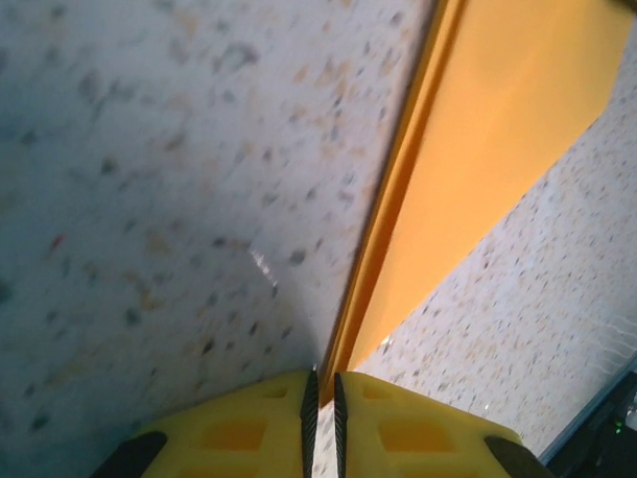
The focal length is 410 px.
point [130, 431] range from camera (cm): 7
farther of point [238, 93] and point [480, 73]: point [480, 73]
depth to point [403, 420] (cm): 7
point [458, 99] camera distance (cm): 9
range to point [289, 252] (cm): 8
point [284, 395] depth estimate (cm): 8
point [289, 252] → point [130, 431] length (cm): 4
